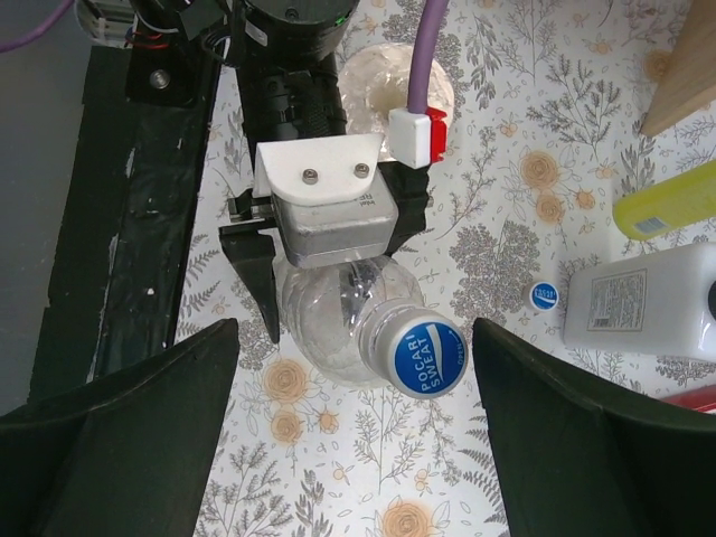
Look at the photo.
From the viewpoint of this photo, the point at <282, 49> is 19 centimetres away.
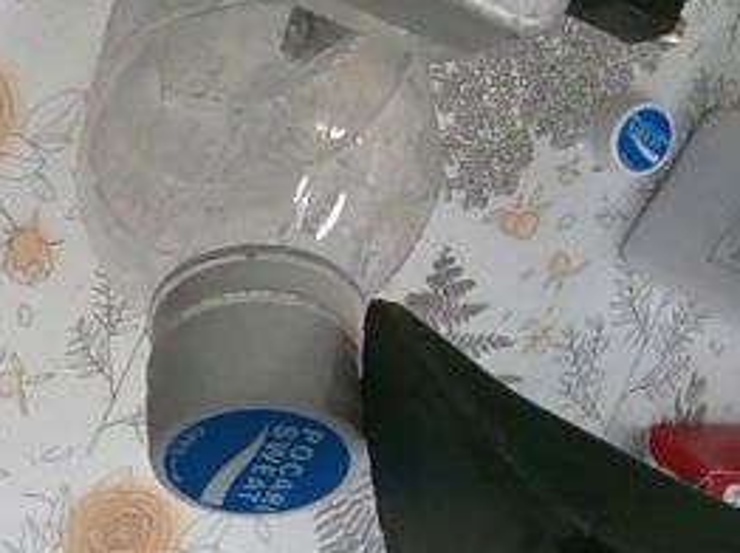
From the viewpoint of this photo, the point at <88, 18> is 35 centimetres away.
